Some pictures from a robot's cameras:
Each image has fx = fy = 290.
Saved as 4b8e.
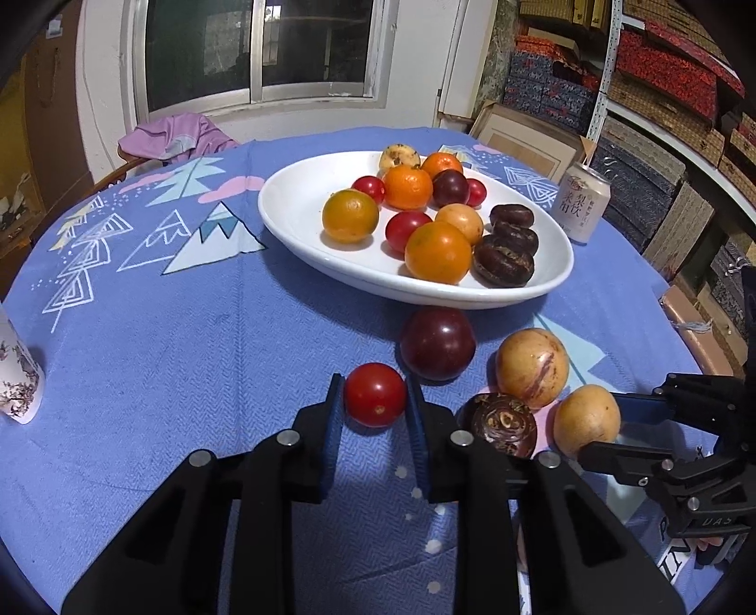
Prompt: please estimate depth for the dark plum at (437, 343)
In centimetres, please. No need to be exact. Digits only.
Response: 13

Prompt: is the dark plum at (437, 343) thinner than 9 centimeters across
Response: Yes

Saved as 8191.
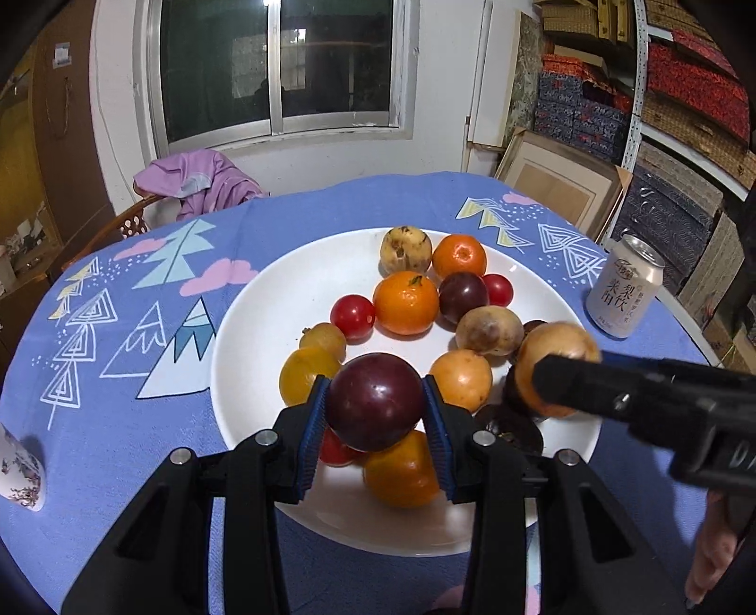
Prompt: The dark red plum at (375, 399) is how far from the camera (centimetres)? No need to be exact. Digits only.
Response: 10

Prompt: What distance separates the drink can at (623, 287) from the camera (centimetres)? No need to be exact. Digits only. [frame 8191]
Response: 19

